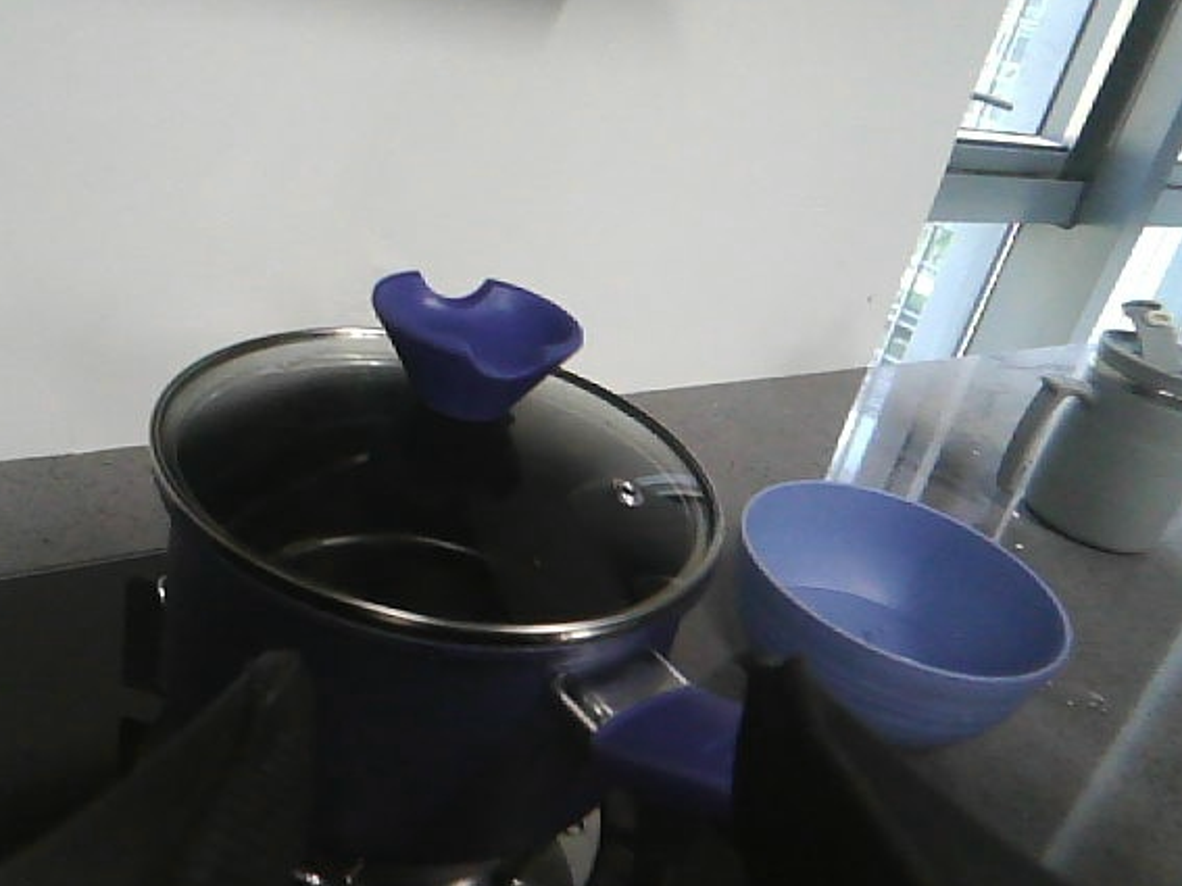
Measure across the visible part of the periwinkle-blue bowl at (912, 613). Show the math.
Real span ≈ 14.2 cm
Opposite edges: (747, 508), (1024, 698)
Span in pixels = sqrt((1024 - 747)^2 + (698 - 508)^2) = 336 px
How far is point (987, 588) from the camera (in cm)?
50.7
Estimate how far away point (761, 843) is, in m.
0.10
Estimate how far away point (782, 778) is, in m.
0.10
